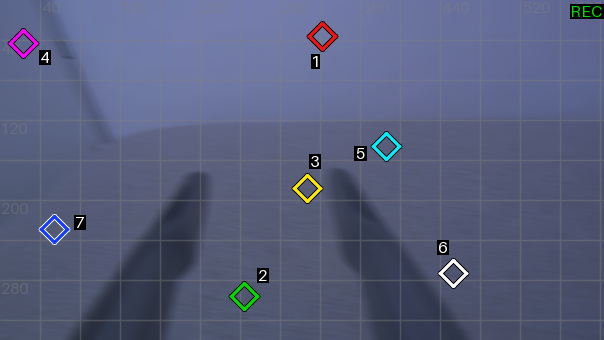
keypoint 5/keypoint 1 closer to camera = keypoint 5
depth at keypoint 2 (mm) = 198
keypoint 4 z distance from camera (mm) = 484
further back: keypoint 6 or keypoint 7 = keypoint 7
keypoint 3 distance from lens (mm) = 283
